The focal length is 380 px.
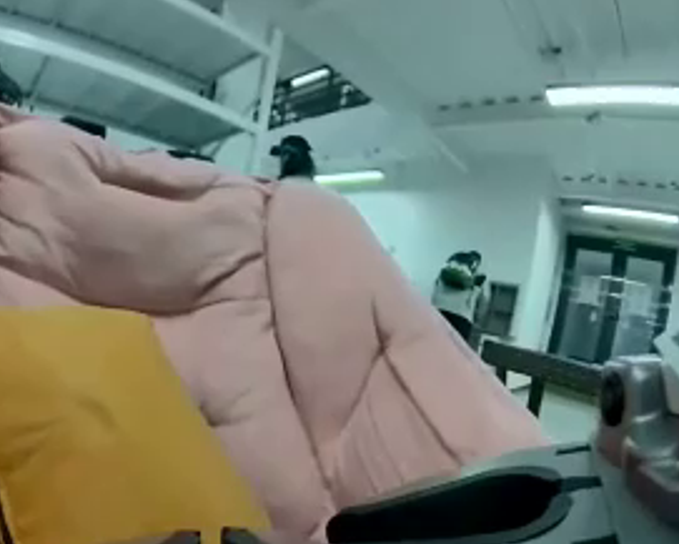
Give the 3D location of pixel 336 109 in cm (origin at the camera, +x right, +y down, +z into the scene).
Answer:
(3.1, -196.6, 463.3)

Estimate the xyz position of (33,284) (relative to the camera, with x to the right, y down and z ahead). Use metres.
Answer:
(-0.286, 0.002, 0.286)

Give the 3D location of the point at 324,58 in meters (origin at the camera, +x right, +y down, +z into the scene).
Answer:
(-0.048, -1.738, 3.043)

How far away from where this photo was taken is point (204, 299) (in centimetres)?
43.5

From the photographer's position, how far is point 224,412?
0.362 m

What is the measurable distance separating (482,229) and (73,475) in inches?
205.01

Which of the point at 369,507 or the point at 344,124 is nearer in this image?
the point at 369,507

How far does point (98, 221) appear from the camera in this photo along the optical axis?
344 millimetres

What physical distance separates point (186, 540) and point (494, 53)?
390.3 cm

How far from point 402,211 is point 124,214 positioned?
5.283 m

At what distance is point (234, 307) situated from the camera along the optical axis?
449 mm

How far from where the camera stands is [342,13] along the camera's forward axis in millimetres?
2941

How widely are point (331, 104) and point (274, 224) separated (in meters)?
4.580

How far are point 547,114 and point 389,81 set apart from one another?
1.521m

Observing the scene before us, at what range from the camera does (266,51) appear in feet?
6.074

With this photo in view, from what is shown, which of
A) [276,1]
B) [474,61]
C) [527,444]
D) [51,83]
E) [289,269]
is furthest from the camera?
[474,61]

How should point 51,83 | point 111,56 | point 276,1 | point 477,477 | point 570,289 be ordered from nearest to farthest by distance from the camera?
point 477,477
point 51,83
point 111,56
point 276,1
point 570,289

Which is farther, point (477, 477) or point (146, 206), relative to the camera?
point (146, 206)

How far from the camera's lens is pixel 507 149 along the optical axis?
4.796m

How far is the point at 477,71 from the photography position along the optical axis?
3.470 meters

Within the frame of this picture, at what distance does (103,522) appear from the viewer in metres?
0.142

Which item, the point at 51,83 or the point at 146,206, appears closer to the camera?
the point at 146,206

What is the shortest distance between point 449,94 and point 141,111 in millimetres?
3267
